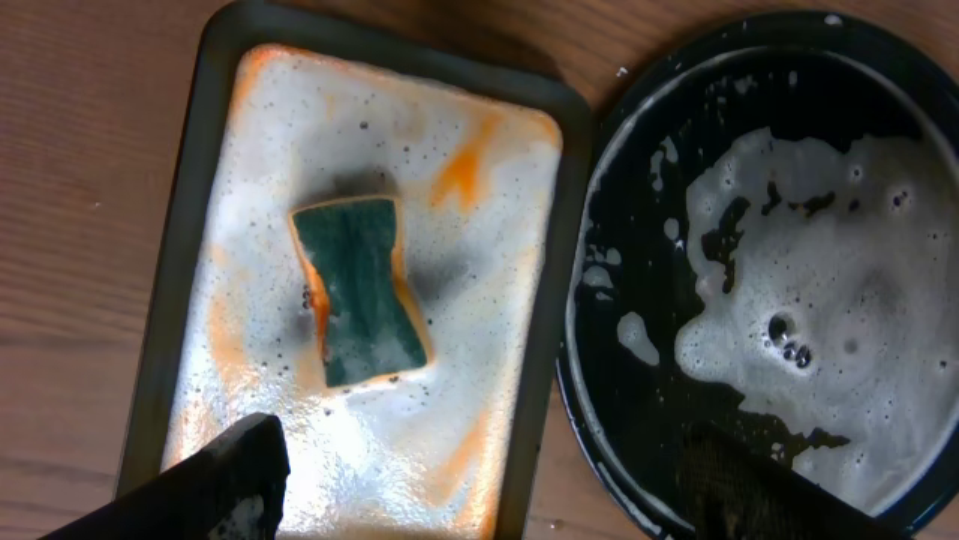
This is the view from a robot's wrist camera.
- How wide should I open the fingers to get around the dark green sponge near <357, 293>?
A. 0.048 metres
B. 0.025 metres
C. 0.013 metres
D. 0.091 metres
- A
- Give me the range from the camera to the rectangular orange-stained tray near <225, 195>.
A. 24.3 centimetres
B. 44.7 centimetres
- A
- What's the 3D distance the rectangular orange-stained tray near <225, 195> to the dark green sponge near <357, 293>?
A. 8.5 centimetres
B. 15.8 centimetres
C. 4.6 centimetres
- A
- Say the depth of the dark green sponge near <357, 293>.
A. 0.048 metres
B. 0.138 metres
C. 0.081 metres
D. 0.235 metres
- D
